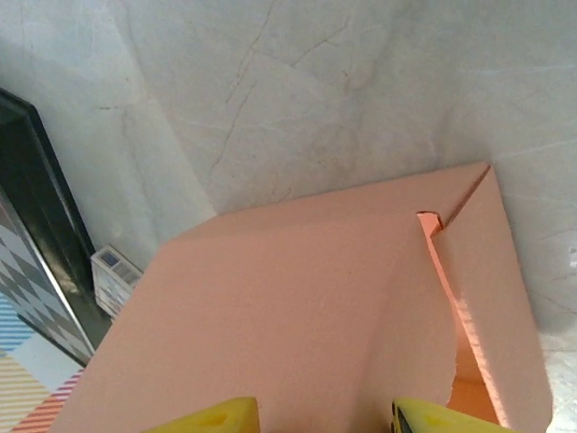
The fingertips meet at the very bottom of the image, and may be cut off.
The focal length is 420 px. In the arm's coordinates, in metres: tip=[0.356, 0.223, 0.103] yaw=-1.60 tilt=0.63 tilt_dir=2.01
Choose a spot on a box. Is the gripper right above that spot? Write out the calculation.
Box: pixel (291, 312)
Spot straight below the gripper: (324, 419)
Error right in the picture ≈ -0.024 m
Error up in the picture ≈ 0.001 m
Picture right, in the arm's axes = (cos(yaw), sin(yaw)) = (cos(-1.60), sin(-1.60)) = (-0.029, -1.000)
Picture up, in the arm's axes = (-sin(yaw), cos(yaw)) = (1.000, -0.029)
Move = error right * picture right + error up * picture up = -0.024 * (-0.029, -1.000) + 0.001 * (1.000, -0.029) = (0.002, 0.024) m
New position = tip + move = (0.356, 0.223) + (0.002, 0.024) = (0.358, 0.247) m
Distance to move = sqrt(0.002^2 + 0.024^2) = 0.024 m
Lined up (within 0.02 m)? 0.024 >= 0.02, so no
